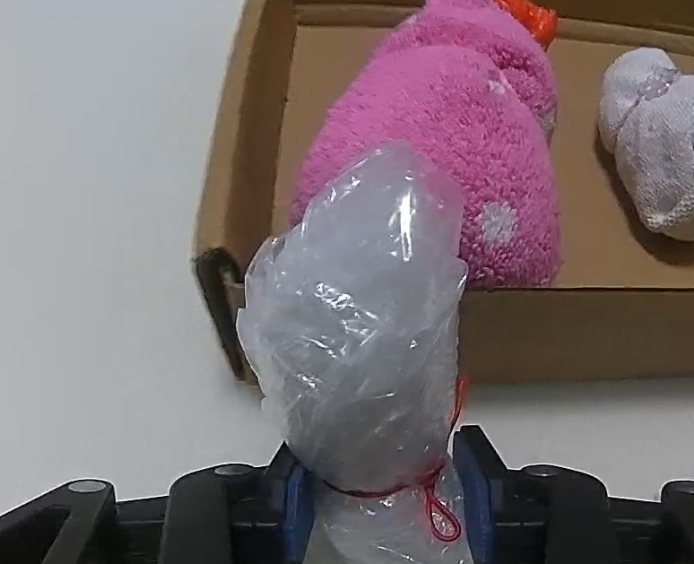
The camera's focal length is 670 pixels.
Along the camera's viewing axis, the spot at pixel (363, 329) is 10.9 cm out.
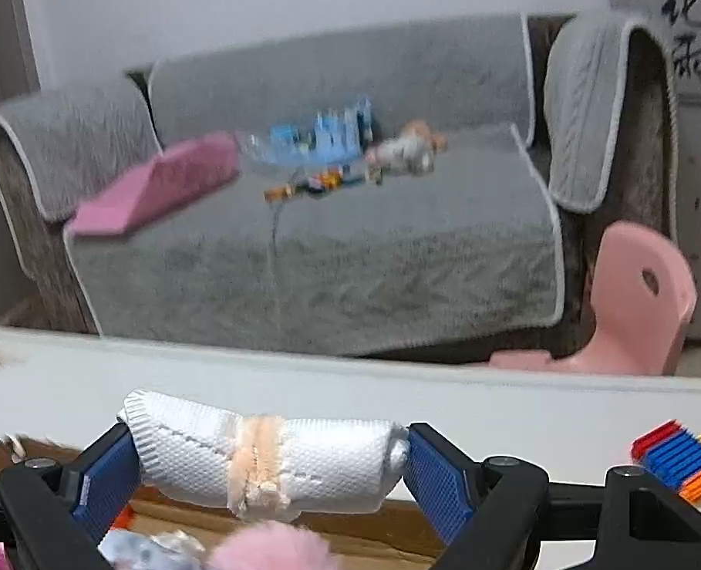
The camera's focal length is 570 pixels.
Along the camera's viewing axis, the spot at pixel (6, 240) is 184.8 cm out.
